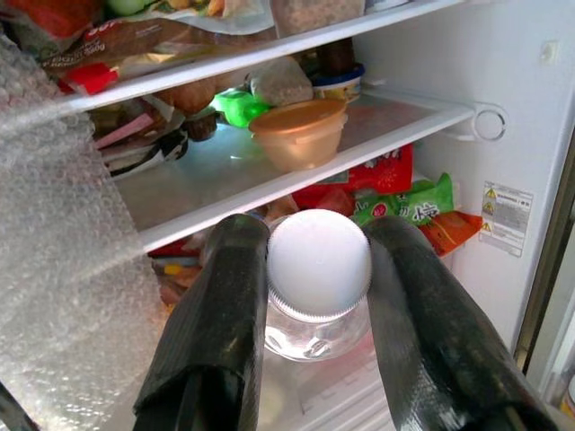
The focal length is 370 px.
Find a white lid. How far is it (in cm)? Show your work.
Position in the image: (318, 250)
Opposite edges: (318, 209), (318, 321)
Size in pixels = 321 - 209 = 112 px
Real size: about 2.8 cm
Depth = focal length * real size / size in pixels = 370 * 2.8 / 112 = 9.2 cm
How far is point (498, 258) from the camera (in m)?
0.607
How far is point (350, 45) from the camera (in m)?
0.648
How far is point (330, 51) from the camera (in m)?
0.646
